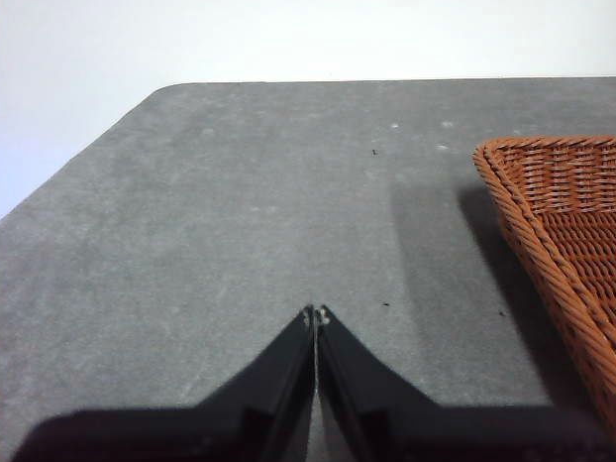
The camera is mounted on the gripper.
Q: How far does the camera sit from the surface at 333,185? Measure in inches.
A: Roughly 17.0 inches
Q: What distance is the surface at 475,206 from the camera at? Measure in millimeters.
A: Roughly 388 millimeters
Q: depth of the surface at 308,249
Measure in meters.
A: Roughly 0.348 meters
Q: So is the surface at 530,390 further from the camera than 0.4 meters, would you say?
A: No
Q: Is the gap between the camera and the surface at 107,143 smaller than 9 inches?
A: No
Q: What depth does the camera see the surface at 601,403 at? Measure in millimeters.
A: Roughly 210 millimeters
